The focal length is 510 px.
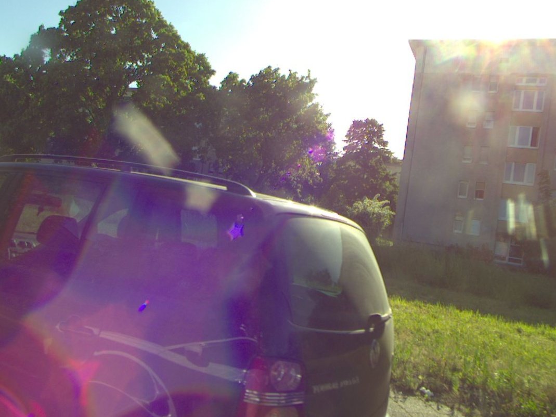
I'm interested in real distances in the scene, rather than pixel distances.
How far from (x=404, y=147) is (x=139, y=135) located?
21.0 meters

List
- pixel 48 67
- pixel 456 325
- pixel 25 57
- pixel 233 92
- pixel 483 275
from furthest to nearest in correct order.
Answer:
pixel 233 92 → pixel 25 57 → pixel 48 67 → pixel 483 275 → pixel 456 325

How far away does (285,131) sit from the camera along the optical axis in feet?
150

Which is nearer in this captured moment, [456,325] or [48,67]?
[456,325]

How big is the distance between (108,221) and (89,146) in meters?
39.5

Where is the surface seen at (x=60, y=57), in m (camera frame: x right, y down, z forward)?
(-15.31, -10.18, 35.40)

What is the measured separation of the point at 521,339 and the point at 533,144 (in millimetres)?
41048

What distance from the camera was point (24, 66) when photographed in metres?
36.8

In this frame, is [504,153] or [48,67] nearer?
[48,67]

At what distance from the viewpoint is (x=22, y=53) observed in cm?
3805

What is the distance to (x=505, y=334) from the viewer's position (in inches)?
296

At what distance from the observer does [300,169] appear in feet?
141

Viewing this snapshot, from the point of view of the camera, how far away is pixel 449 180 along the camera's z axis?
40.6 meters

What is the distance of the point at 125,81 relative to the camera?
122 feet

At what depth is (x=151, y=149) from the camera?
40341 mm

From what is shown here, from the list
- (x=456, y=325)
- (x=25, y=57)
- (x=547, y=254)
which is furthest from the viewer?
(x=25, y=57)

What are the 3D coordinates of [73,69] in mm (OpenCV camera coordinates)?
(-13456, -8797, 33185)

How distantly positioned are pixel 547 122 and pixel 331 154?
82.7ft

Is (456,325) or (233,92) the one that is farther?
(233,92)

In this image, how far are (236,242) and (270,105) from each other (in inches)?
1629

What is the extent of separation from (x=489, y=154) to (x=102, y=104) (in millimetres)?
31253

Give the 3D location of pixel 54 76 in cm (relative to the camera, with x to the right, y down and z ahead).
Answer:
(-1440, -819, 3243)

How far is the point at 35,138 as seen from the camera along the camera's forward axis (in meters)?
35.5
